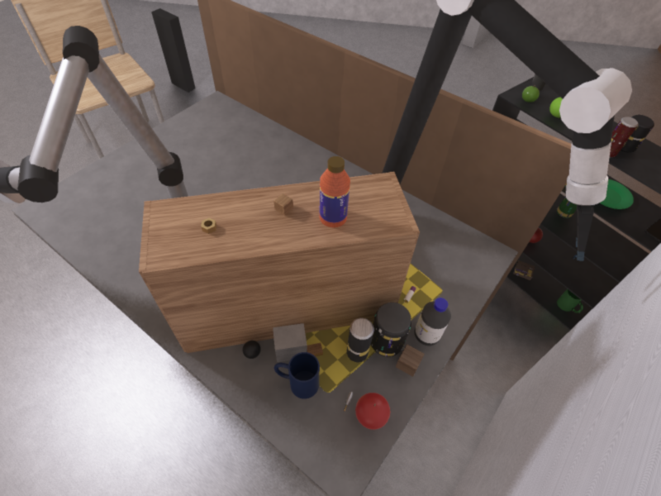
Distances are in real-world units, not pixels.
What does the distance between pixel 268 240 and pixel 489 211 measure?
0.718 m

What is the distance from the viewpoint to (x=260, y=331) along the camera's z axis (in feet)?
3.388

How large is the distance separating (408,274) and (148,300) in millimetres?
704

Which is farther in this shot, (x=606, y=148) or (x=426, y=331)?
(x=426, y=331)

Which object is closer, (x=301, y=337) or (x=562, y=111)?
(x=562, y=111)

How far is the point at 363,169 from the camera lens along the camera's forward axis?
1463mm

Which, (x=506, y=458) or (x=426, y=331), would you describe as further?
(x=506, y=458)

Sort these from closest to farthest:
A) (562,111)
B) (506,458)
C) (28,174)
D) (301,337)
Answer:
(562,111) < (28,174) < (301,337) < (506,458)

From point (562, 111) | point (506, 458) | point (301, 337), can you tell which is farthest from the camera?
point (506, 458)

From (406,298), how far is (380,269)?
0.254 m

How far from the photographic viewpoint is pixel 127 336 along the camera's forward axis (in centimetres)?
190.8

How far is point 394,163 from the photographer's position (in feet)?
3.515

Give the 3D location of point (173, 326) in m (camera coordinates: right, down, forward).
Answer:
(-0.341, 0.169, 0.932)

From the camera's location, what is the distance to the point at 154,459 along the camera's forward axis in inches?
63.45

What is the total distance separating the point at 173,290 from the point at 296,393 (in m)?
0.361

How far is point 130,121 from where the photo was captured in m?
1.001

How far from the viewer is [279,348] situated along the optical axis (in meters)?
0.983

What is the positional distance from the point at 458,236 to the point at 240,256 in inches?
29.36

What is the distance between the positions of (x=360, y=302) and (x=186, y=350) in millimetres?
433

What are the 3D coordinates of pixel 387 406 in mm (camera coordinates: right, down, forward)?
(122, 340, 923)

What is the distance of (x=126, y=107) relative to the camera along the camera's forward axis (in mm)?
975

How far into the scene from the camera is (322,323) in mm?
1064

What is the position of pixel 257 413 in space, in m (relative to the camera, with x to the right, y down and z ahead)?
(-0.164, 0.371, 0.963)
